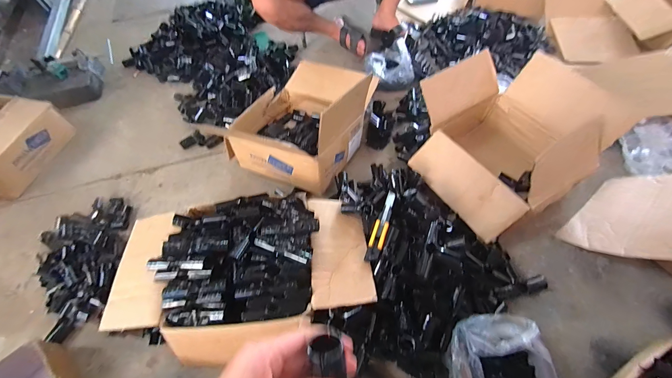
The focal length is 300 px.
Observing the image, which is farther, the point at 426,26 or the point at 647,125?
the point at 426,26

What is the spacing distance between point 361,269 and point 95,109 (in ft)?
4.142

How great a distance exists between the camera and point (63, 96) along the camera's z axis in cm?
115.7

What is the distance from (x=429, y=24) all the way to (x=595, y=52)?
706 millimetres

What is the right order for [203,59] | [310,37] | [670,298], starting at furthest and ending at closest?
1. [310,37]
2. [203,59]
3. [670,298]

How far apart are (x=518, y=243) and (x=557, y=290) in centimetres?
13.9

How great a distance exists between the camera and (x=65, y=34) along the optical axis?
1506 millimetres

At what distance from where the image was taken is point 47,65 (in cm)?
122.3

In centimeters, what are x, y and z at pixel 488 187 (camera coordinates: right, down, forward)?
(39.5, -0.4, 77.8)

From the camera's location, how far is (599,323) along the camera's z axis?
27.09 inches

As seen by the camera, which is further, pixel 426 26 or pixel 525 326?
pixel 426 26

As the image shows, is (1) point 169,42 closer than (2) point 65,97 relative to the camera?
No

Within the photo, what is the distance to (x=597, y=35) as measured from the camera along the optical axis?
134.5cm

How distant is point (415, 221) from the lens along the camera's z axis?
75.0 centimetres

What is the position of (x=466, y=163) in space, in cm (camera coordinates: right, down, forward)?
(34.4, -6.6, 78.8)

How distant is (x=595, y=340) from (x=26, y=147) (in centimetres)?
168.2

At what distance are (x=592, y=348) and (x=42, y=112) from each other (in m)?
1.708

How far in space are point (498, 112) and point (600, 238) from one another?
0.453m

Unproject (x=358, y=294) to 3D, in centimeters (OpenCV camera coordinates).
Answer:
(4.8, 22.2, 63.2)

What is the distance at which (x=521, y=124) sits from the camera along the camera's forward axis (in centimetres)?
92.6

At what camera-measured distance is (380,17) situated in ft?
4.515

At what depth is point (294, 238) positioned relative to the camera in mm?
660

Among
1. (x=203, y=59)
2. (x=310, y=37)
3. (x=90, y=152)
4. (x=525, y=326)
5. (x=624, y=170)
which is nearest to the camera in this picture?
(x=525, y=326)
